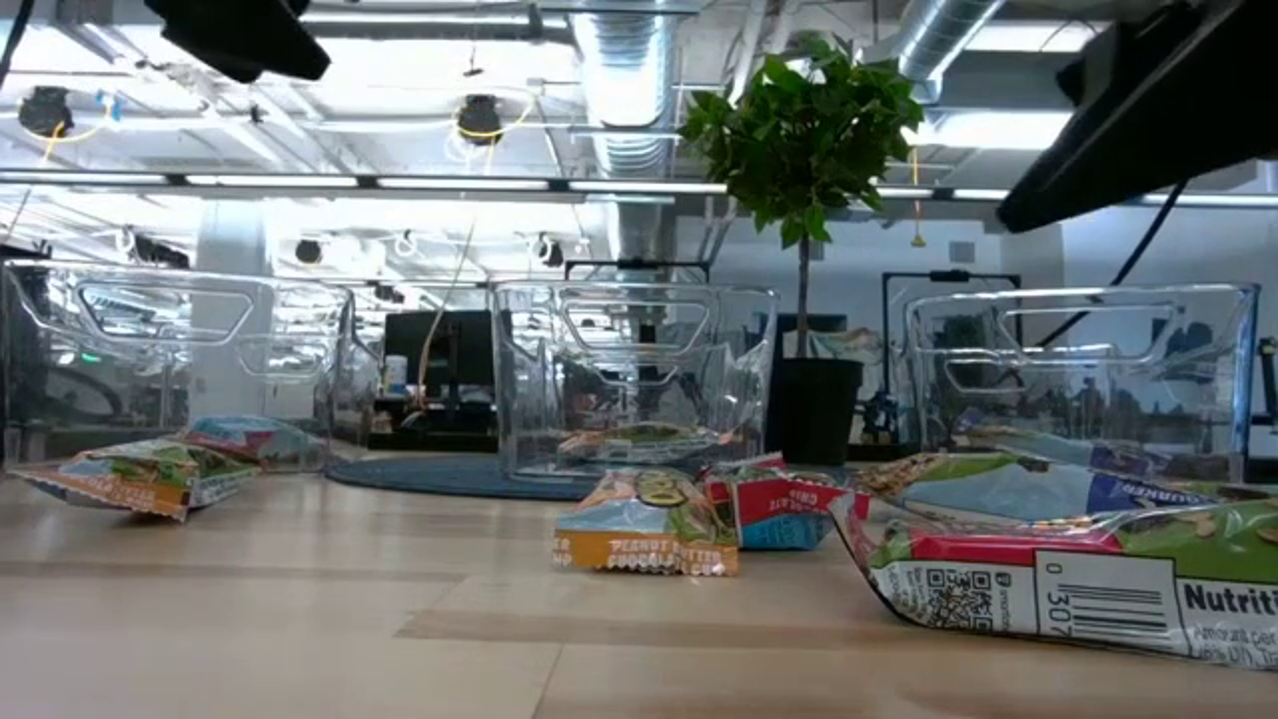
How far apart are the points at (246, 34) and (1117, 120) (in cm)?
30.6
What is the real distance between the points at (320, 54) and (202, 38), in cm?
5.4
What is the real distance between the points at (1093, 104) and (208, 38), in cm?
33.3
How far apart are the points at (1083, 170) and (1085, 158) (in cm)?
0.3
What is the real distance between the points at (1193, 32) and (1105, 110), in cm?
3.8
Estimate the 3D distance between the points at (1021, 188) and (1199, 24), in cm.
7.7
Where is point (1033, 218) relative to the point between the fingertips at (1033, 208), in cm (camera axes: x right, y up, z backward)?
0.9, 0.0, -1.5
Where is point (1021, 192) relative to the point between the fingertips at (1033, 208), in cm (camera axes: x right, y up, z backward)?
0.5, 0.9, -1.5
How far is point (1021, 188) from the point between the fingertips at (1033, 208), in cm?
1.8
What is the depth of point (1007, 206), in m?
0.218
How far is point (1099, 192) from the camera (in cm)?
17.9
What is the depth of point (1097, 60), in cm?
23.0
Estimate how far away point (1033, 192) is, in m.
0.216
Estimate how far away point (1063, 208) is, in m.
0.183
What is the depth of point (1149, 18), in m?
0.239
